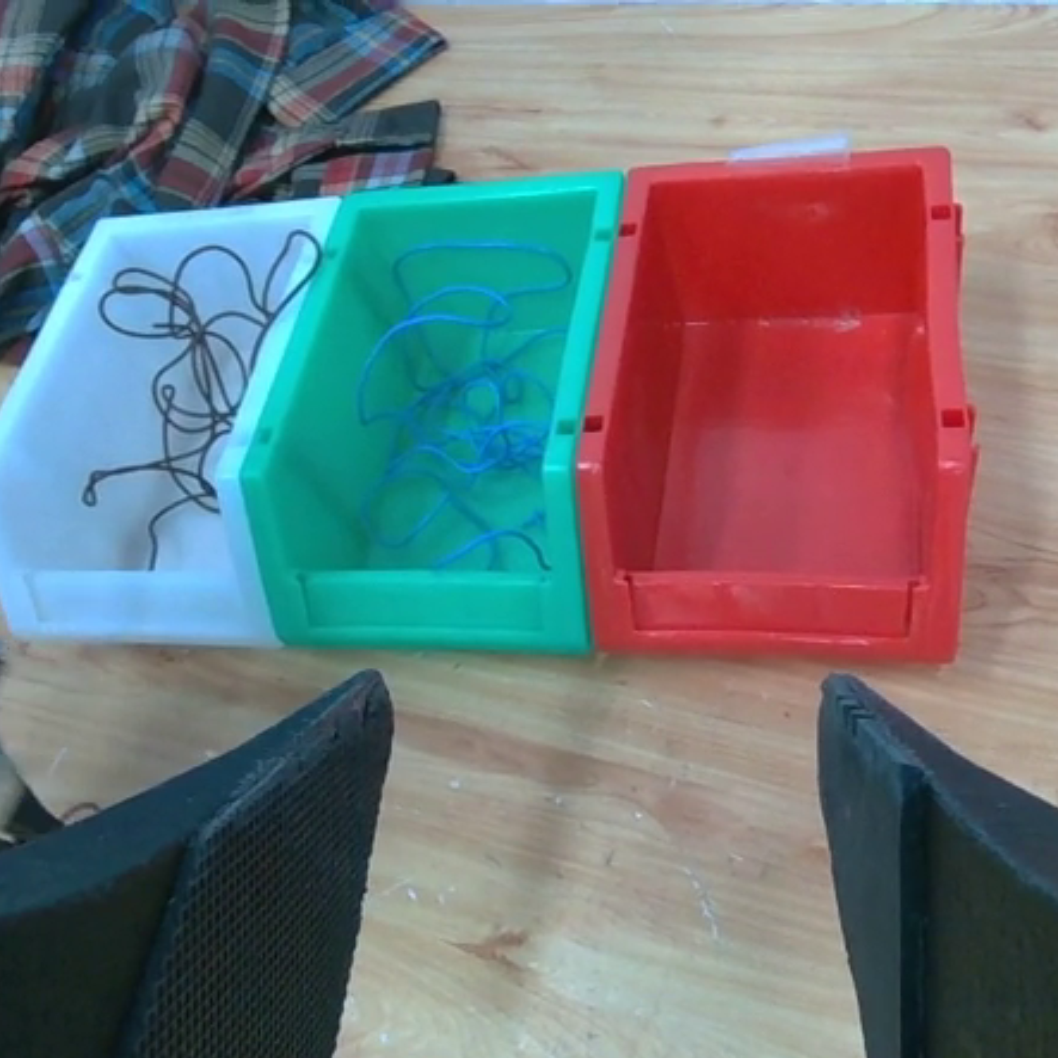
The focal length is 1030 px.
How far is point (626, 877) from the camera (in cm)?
34.0
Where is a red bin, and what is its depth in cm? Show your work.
Location: (767, 598)
Endpoints: (588, 406), (970, 406)
Apparent size = 970 - 588 = 382 px
Actual size ~ 12.0 cm
Distance from the camera = focal length * actual size / apparent size = 1030 * 12.0 / 382 = 32.4 cm
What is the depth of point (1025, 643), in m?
0.352
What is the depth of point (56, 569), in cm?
41.5
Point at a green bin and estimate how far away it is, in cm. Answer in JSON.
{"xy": [433, 610], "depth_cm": 36.0}
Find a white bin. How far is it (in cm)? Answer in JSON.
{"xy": [37, 514], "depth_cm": 40.6}
